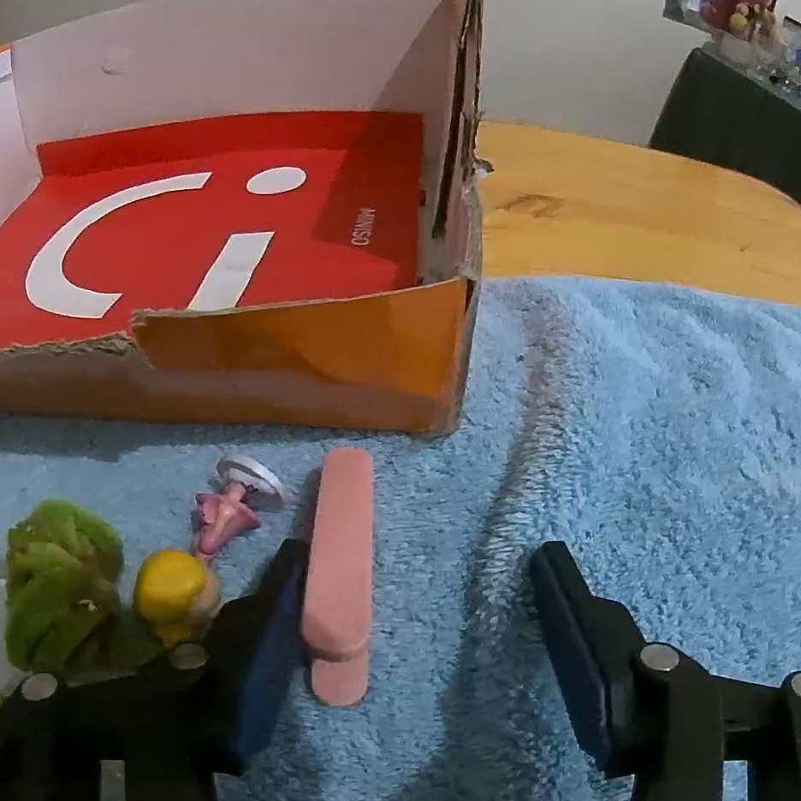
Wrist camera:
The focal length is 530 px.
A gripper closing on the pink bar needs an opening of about 14 mm.
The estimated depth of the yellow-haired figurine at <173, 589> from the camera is 102 mm.
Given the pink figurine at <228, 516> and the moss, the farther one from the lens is the pink figurine.
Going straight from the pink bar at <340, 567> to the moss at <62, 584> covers 60 mm.
